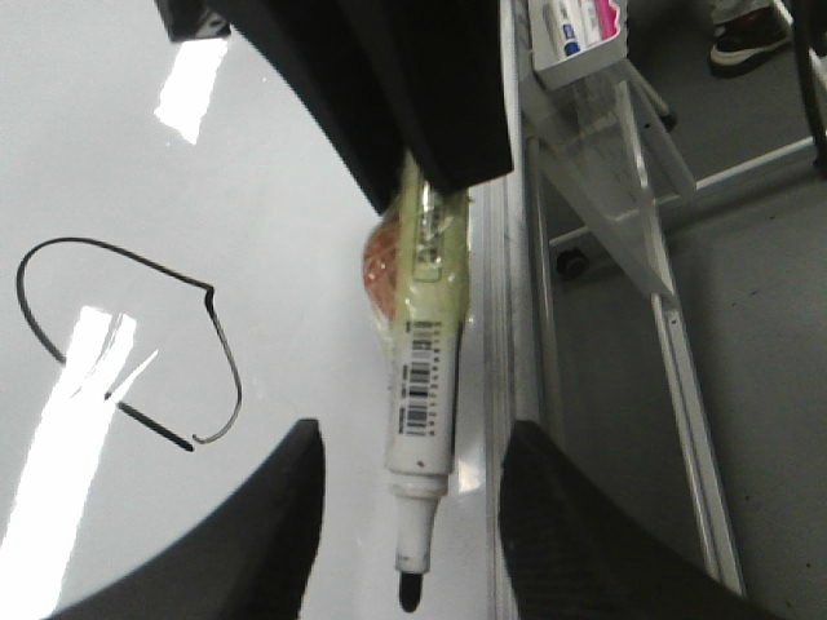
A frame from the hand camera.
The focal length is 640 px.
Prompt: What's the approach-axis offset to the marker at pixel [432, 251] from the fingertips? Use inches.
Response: ~0.6 inches

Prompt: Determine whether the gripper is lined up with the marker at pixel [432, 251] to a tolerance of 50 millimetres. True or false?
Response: true

